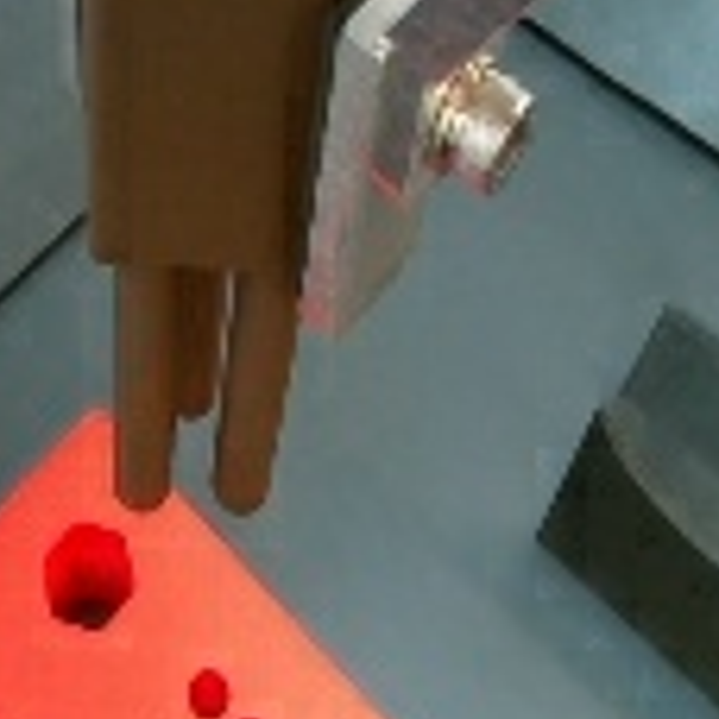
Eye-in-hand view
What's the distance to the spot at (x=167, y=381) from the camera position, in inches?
6.9 in
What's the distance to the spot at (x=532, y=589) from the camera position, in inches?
17.8 in
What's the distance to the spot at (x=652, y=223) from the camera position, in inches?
22.7 in
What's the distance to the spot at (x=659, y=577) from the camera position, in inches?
16.9 in
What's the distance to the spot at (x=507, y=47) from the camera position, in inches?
24.8 in
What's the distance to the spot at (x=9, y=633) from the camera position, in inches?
13.5 in
